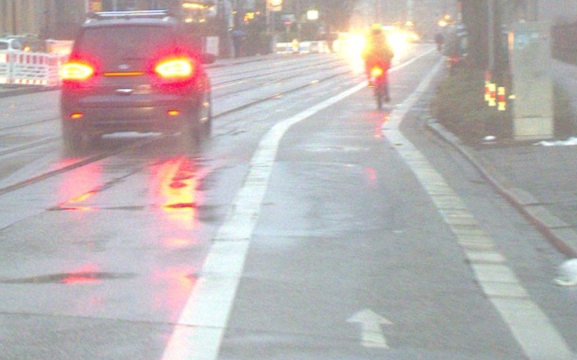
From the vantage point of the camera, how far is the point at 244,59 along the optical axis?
33.7 metres

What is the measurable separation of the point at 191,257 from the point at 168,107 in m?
14.0

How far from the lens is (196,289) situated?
13.7 metres

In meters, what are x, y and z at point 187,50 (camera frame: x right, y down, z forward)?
(-1.29, -1.65, 29.58)

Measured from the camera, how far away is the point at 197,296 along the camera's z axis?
44.8 feet

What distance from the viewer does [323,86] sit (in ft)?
111

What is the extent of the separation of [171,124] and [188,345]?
18.8 m

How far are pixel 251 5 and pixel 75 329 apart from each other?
869 inches

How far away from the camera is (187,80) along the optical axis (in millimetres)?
29741

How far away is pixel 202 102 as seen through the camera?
97.7 ft

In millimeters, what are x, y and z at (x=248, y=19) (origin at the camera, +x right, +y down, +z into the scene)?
(-573, -2344, 33942)

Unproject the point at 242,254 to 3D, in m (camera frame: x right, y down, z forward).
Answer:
(-0.31, 0.50, 15.63)

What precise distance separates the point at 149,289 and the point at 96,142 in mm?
16462

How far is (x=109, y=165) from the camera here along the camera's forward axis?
29865 millimetres

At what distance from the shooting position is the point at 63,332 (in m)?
11.8

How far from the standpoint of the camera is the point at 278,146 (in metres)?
29.0
